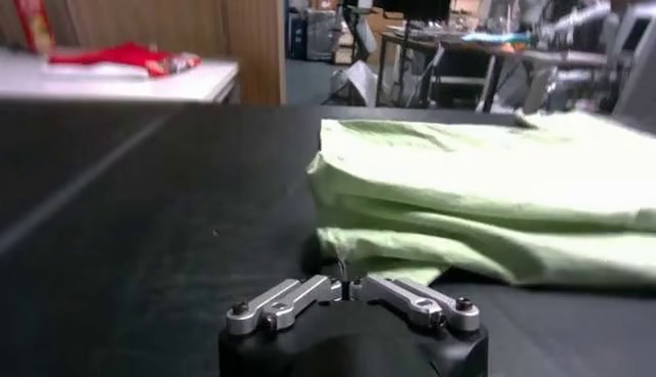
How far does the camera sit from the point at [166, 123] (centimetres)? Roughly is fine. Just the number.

47

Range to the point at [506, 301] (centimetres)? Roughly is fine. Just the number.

21

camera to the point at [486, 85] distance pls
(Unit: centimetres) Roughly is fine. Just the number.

369

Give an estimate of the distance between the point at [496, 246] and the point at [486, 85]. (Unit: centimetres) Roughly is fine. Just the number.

401

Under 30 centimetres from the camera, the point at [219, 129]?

no

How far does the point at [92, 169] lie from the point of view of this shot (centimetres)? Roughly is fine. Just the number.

34

